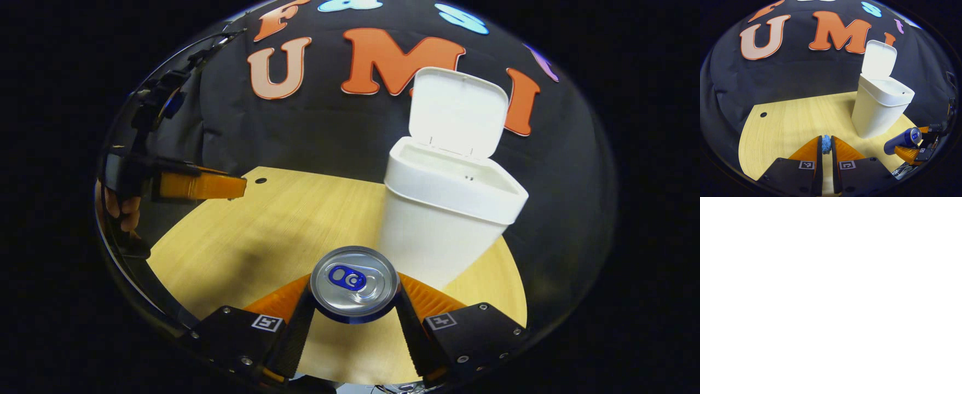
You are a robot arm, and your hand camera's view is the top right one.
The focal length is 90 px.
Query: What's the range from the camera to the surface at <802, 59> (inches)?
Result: 15.5 in
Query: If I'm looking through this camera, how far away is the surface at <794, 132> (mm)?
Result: 387 mm
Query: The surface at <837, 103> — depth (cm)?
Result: 63.9 cm
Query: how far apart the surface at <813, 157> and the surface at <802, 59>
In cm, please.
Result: 46.0 cm
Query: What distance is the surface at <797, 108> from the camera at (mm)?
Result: 543 mm
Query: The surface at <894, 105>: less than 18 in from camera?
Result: yes
